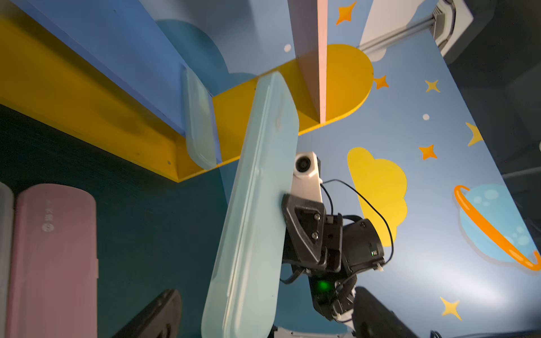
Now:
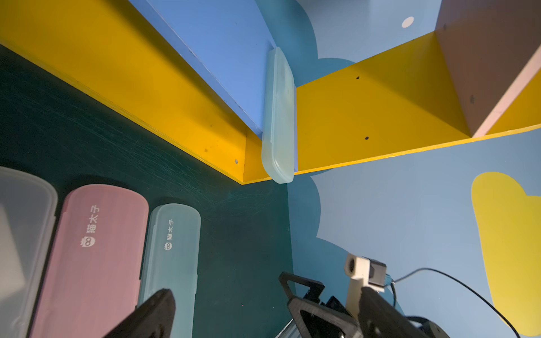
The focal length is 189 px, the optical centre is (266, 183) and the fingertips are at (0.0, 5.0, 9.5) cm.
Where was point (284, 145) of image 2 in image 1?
[205, 140]
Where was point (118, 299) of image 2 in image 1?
[80, 273]
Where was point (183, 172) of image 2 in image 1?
[119, 173]
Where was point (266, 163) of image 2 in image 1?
[192, 155]
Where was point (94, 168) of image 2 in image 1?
[39, 173]
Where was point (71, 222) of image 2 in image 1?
[29, 213]
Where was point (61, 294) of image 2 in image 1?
[28, 270]
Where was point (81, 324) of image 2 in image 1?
[51, 293]
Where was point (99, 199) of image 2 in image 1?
[51, 195]
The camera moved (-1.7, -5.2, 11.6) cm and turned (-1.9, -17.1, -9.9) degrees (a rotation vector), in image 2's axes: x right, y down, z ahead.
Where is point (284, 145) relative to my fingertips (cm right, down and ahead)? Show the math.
Same point in image 1: (205, 140)
Lens distortion: small
Corrected for the turn = (205, 140) rotated by (1.9, 17.1, 9.9) degrees = (271, 131)
Disparity in y = 131 - 145 = -14 px
Pixels from centre = 131 - 183 = -52 px
Depth = (focal length * move down - pixels from centre * move ahead) / disparity = (189 * (-5.2) - (-52) * 11.6) / (-14) = (-982.8 - (-603.2)) / (-14) = -379.6 / (-14) = 27.1 cm
Right of the camera ≈ 2.5 cm
Down from the camera ≈ -5.1 cm
From the fingertips = (right, down, depth) - fingertips = (2.5, -5.1, 27.1) - (0.0, 5.0, 9.5) = (2.5, -10.1, 17.6) cm
Between the fingers? no
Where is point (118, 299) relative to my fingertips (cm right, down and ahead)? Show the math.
Same point in image 1: (80, 273)
Lens distortion: small
Corrected for the turn = (80, 273) rotated by (1.9, 17.1, 9.9) degrees = (160, 226)
Disparity in y = 226 - 299 = -73 px
Pixels from centre = 226 - 183 = 43 px
Depth = (focal length * move down - pixels from centre * move ahead) / disparity = (189 * (-5.2) - 43 * 11.6) / (-73) = (-982.8 - 498.8) / (-73) = -1481.6 / (-73) = 20.3 cm
Right of the camera ≈ -16.0 cm
Down from the camera ≈ 11.6 cm
From the fingertips = (right, down, depth) - fingertips = (-16.0, 11.6, 20.3) - (0.0, 5.0, 9.5) = (-16.0, 6.6, 10.8) cm
Between the fingers? no
